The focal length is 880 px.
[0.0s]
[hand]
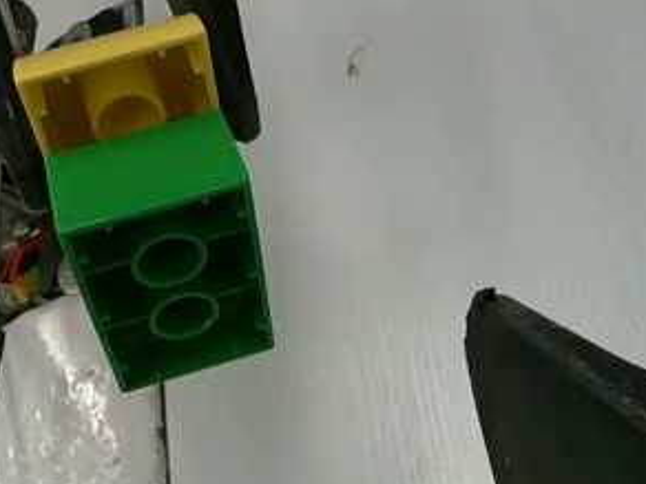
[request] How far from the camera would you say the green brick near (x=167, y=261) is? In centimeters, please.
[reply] Roughly 15.2 centimetres.
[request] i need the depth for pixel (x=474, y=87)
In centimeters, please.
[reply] Roughly 41.4 centimetres.
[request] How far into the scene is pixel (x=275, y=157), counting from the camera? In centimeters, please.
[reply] Roughly 46.4 centimetres.
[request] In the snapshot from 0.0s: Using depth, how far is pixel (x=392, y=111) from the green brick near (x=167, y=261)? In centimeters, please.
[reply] Roughly 29.5 centimetres.
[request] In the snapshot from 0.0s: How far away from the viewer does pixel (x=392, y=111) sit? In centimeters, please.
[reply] Roughly 43.3 centimetres.
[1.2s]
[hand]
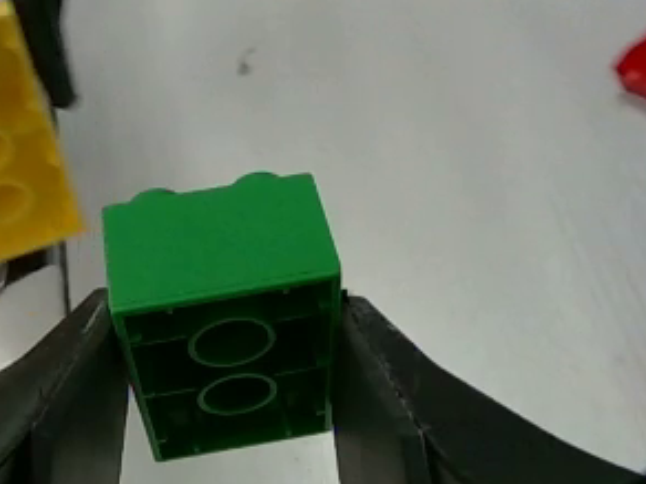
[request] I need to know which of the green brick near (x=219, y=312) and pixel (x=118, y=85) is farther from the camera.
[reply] Pixel (x=118, y=85).
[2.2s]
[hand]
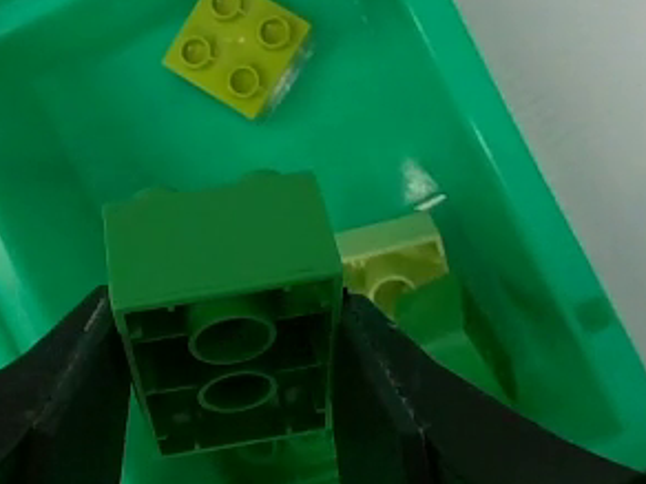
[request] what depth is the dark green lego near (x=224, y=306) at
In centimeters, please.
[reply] Roughly 12.9 centimetres.
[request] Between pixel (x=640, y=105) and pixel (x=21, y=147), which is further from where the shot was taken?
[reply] Pixel (x=640, y=105).
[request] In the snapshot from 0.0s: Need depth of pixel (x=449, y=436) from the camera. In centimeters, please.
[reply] Roughly 36.6 centimetres.
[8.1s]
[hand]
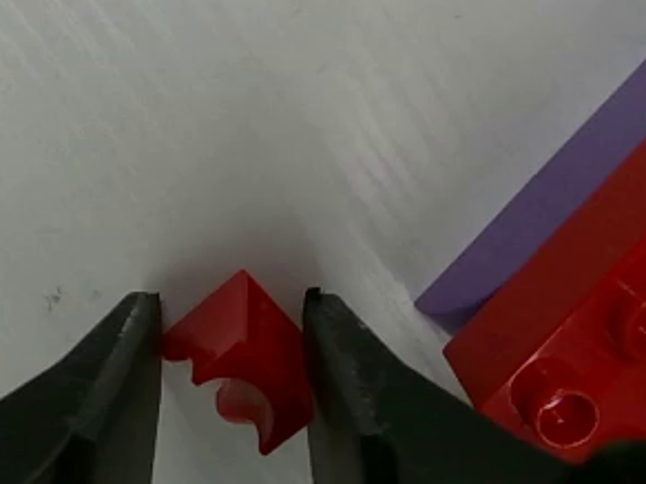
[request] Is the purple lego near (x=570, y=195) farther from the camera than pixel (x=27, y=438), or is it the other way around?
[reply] The purple lego near (x=570, y=195).
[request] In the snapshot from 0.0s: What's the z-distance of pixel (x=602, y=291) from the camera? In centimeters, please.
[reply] Roughly 35.4 centimetres.
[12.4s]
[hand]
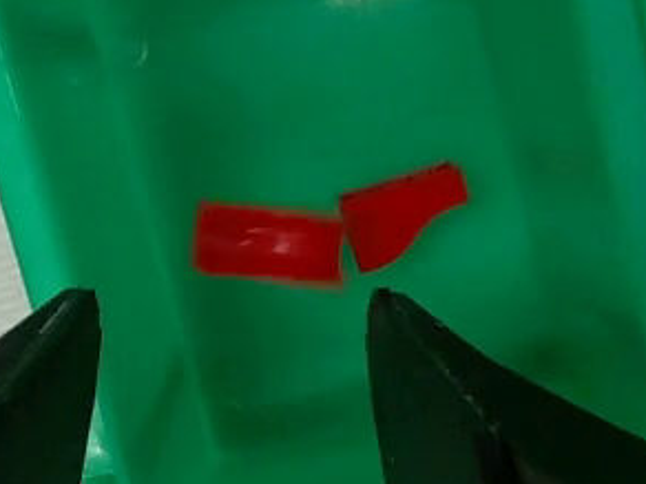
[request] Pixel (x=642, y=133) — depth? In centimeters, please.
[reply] Roughly 15.7 centimetres.
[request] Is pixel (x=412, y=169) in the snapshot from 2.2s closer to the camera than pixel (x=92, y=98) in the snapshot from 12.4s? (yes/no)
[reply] No.
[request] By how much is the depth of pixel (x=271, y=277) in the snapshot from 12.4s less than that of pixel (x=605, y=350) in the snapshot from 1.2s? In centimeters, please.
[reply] 10.2 centimetres.
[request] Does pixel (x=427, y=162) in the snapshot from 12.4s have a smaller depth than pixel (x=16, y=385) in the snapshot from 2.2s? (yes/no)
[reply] No.
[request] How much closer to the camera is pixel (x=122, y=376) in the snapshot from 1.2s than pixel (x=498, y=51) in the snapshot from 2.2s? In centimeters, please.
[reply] 12.9 centimetres.
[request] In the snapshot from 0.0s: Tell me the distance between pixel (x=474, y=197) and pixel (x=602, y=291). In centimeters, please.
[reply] Roughly 7.0 centimetres.
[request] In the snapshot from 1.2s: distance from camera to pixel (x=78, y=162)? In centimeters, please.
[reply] Roughly 51.8 centimetres.
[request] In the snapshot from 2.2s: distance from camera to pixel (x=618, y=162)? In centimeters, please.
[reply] Roughly 26.2 centimetres.
